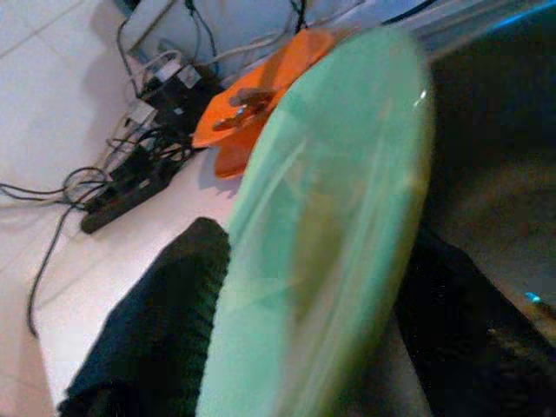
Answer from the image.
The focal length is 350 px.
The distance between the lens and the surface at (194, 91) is 70 cm.
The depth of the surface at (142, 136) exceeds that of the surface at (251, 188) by 46 cm.
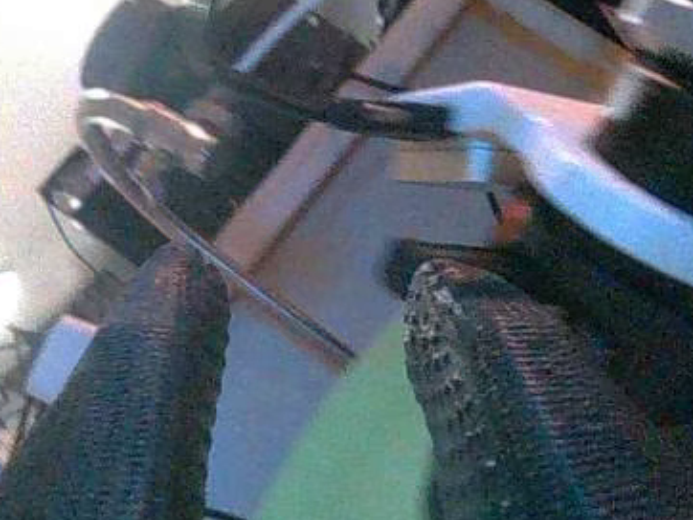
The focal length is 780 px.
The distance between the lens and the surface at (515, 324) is 8 cm.
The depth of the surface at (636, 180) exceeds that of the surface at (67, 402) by 8 cm.
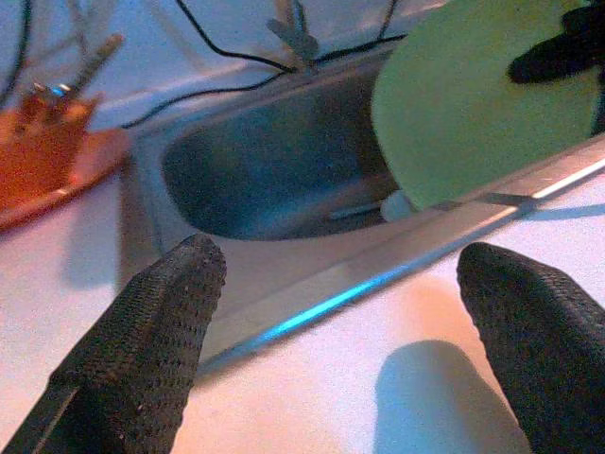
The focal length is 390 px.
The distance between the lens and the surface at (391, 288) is 15 cm.
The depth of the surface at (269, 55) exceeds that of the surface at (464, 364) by 43 cm.
